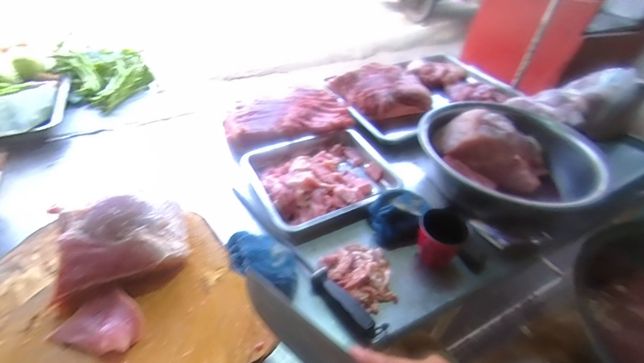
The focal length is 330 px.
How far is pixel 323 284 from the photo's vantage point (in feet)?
1.756

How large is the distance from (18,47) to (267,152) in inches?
36.46

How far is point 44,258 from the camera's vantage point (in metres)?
0.458

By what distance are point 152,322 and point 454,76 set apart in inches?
46.42

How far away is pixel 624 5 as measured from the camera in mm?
1727

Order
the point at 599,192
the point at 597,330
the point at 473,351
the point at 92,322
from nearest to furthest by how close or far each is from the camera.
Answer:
the point at 92,322 → the point at 599,192 → the point at 597,330 → the point at 473,351

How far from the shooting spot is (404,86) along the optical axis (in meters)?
0.998

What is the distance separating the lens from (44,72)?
0.941 metres

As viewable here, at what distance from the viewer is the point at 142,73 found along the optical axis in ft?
3.375

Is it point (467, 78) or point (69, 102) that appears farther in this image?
point (467, 78)

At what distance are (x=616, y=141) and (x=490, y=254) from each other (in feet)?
2.268

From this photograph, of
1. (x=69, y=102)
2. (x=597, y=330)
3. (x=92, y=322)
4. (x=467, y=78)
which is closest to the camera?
(x=92, y=322)

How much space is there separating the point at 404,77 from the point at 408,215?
0.633m

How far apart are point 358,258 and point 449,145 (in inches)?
14.30

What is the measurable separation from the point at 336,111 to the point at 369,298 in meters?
0.517

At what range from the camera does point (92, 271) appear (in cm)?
39.4

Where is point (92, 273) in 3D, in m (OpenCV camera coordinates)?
(-0.276, 0.111, 0.393)

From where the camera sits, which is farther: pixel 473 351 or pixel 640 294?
pixel 473 351

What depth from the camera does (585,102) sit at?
914mm

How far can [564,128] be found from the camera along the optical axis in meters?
0.787

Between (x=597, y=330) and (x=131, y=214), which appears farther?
(x=597, y=330)

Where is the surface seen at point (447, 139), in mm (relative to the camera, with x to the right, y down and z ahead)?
(295, -99, 768)

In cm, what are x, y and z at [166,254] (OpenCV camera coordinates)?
(-20.5, 9.7, 43.0)
